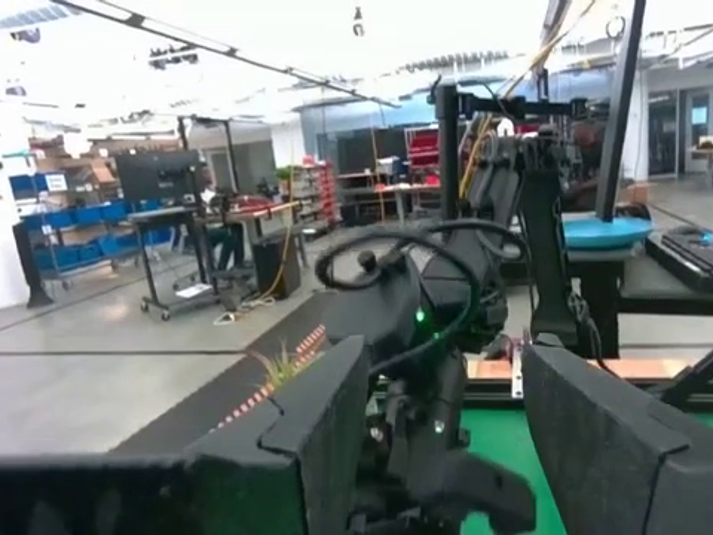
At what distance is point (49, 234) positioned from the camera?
18.089 feet

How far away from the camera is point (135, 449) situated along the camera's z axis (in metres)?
2.454

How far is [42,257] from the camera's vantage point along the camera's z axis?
18.177ft

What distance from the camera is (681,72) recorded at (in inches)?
187.26

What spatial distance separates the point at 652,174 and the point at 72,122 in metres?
6.366

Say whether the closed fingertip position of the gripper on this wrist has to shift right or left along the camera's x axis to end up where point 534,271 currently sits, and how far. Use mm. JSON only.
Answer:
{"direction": "right", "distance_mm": 211}

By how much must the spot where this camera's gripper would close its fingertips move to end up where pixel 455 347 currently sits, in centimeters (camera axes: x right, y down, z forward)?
(5.3, 3.9, 24.3)

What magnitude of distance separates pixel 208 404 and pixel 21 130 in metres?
4.342

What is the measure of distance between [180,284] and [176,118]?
1879 mm

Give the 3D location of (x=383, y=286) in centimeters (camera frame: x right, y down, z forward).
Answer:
(1.9, 1.3, 32.7)

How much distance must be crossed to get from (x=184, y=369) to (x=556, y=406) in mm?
3517

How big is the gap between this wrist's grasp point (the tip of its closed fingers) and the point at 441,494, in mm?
157

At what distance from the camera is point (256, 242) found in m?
4.556

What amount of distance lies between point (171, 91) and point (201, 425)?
415.8cm

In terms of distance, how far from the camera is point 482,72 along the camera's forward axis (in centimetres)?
505.1

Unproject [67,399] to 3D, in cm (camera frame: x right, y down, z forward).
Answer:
(-180.5, 82.8, 316.7)

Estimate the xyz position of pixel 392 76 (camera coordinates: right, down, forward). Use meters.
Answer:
(0.417, -2.135, 5.379)

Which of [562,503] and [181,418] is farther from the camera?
[181,418]

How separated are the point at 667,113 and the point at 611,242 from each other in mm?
5065

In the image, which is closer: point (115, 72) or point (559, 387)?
point (559, 387)

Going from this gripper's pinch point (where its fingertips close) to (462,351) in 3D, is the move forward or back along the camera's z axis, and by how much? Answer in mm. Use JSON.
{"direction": "forward", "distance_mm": 251}

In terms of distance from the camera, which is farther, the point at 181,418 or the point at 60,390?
the point at 60,390

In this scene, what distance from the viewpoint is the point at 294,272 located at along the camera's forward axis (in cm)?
472.0

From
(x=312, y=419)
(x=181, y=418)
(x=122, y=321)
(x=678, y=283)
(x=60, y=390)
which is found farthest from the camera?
(x=122, y=321)

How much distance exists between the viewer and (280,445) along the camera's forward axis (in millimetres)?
61

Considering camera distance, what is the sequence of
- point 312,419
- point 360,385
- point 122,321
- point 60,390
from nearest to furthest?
point 312,419
point 360,385
point 60,390
point 122,321

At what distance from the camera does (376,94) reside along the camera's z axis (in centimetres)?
547.1
